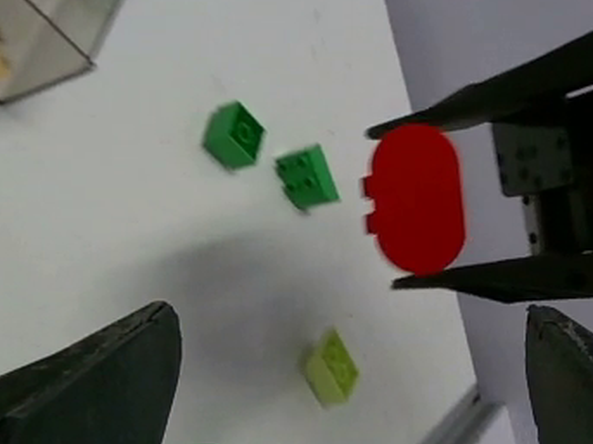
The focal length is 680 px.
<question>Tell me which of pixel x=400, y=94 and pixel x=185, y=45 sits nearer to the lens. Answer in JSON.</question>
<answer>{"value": "pixel x=185, y=45"}</answer>
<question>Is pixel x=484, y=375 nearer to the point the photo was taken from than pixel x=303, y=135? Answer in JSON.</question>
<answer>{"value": false}</answer>
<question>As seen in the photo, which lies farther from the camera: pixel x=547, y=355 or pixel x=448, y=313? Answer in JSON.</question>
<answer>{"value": "pixel x=448, y=313"}</answer>
